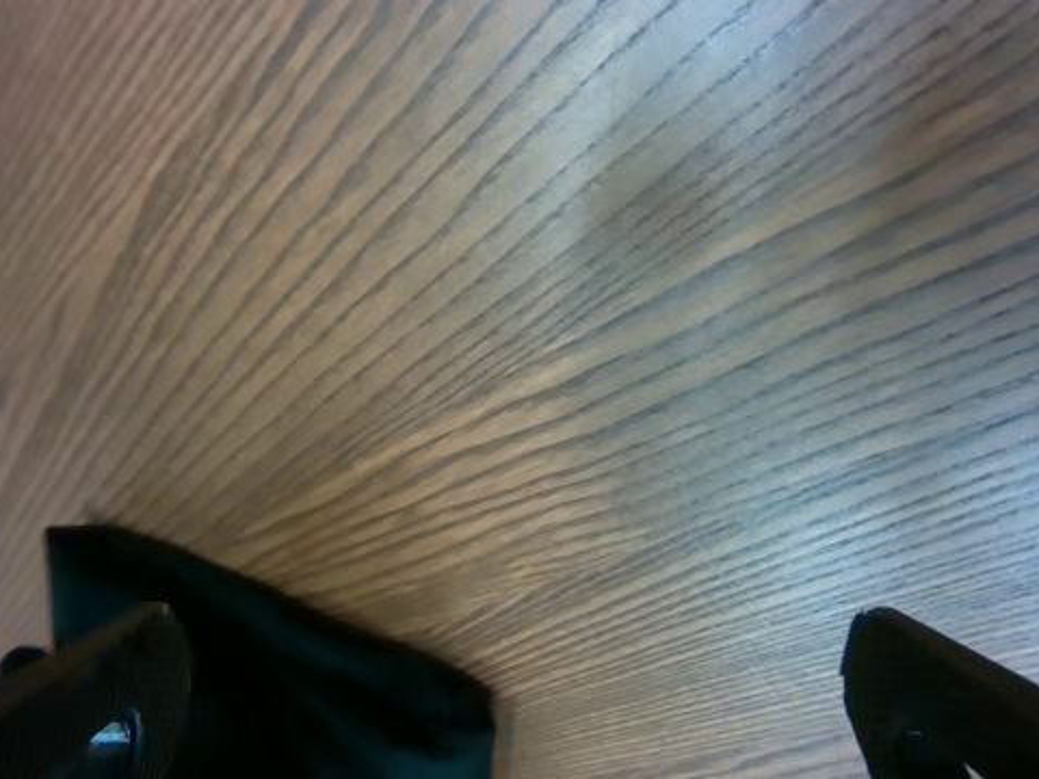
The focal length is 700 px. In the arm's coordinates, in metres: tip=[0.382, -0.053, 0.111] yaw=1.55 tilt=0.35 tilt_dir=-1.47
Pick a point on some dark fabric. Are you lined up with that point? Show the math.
Dark fabric: at (321, 702)
Spot straight below the gripper: (665, 330)
Gap right in the image ≈ -0.136 m
Gap up in the image ≈ -0.201 m
Image right, in the arm's axes = (cos(yaw), sin(yaw)) = (cos(1.55), sin(1.55)) = (0.021, 1.000)
Image up, in the arm's axes = (-sin(yaw), cos(yaw)) = (-1.000, 0.021)
Move = gap right × image right + gap up × image up = -0.136 × (0.021, 1.000) + (-0.201) × (-1.000, 0.021) = (0.198, -0.140) m
Goal = tip + move = (0.382, -0.053) + (0.198, -0.140) = (0.580, -0.193) m
Length of the move = √(0.198² + (-0.140)²) = 0.242 m
Lined up (within 0.02 m)? 0.242 ≥ 0.02, so no
